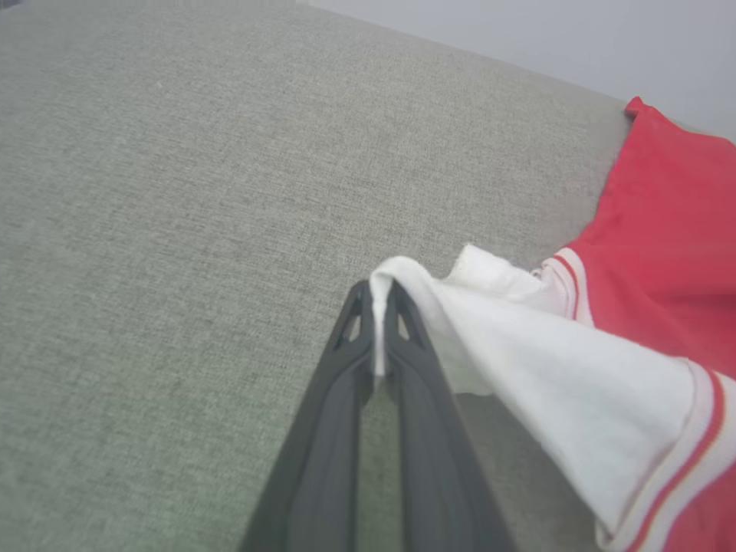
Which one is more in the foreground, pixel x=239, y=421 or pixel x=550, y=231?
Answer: Pixel x=239, y=421.
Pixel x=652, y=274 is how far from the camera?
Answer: 0.181 m.
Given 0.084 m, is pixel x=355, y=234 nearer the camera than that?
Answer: No.
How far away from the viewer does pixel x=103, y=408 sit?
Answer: 0.119 m.
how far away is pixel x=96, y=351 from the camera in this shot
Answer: 0.127 m.
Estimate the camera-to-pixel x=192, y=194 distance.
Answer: 0.168 m.
